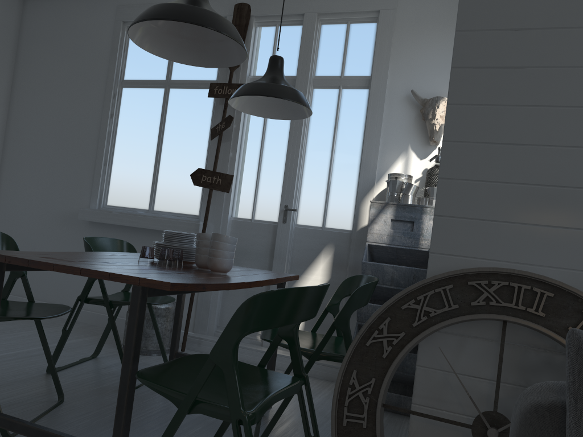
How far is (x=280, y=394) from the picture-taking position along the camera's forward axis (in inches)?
76.5

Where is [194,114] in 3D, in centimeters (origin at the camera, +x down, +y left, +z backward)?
(-117, 100, -522)

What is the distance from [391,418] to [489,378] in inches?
71.5

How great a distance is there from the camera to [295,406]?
3521mm

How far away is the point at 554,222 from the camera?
6.04ft

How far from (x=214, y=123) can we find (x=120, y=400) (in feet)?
11.6

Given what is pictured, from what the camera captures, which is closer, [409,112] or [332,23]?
[409,112]

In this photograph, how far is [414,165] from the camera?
4.35m

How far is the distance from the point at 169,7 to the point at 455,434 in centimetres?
232

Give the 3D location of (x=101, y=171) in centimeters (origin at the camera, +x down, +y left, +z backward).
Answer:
(-61, 207, -549)

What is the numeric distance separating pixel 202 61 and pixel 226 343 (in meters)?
2.05

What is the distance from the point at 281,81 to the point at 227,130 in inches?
53.6

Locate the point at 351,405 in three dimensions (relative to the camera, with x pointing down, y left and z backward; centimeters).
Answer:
(67, -23, -191)

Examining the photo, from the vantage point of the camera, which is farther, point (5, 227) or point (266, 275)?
point (5, 227)

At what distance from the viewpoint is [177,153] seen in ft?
17.2

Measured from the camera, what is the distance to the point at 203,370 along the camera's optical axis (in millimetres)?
1659

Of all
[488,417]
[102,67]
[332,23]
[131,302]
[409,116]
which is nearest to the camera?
[488,417]

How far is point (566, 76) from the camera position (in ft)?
6.11

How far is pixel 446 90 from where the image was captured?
4303 millimetres

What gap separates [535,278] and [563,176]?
39cm

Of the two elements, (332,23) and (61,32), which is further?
(61,32)

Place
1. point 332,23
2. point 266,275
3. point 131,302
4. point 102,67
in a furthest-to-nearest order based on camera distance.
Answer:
point 102,67 > point 332,23 > point 266,275 > point 131,302

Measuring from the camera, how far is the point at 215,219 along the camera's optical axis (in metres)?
4.96
